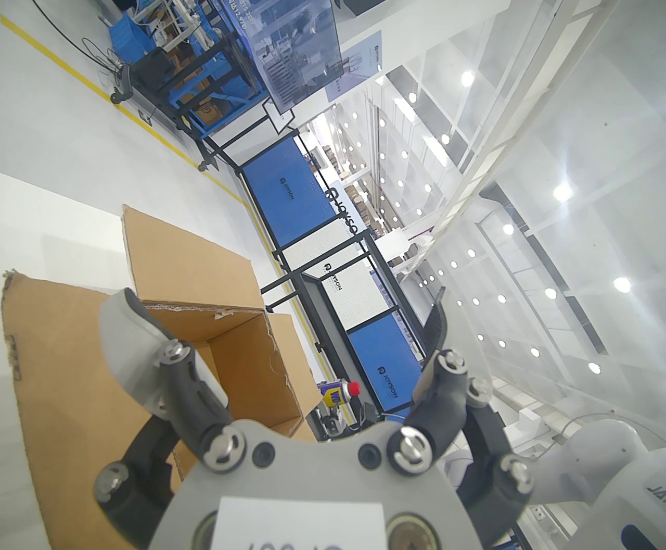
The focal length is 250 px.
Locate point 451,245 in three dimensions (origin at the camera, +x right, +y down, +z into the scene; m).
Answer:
(3.300, -0.838, 6.106)

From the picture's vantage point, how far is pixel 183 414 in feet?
0.217

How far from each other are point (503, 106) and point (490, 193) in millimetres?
1693

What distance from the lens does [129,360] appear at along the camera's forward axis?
0.247 ft

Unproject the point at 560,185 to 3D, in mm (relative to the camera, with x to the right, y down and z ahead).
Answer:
(3866, -1505, 3726)

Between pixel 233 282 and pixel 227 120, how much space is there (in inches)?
128.80

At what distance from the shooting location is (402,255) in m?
5.885

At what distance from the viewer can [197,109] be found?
8.908 ft

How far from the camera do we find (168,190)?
1851mm

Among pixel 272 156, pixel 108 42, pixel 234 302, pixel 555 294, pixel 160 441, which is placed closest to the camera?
pixel 160 441

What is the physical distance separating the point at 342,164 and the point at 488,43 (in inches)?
120.06

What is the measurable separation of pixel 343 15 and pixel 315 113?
3.624ft

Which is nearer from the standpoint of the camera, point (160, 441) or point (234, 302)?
point (160, 441)

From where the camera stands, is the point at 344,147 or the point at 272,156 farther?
the point at 344,147

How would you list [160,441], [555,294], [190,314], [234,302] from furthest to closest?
[555,294] → [234,302] → [190,314] → [160,441]

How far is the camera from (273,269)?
10.371ft

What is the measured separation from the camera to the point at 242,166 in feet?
12.066

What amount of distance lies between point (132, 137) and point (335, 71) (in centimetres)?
202.8

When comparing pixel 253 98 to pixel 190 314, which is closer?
pixel 190 314

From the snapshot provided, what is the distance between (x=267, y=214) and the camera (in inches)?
137.09

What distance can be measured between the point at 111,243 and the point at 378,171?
593.9 centimetres

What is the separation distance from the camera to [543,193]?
158.55 inches

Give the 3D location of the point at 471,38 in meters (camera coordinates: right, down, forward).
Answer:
(2.227, -3.507, 3.319)
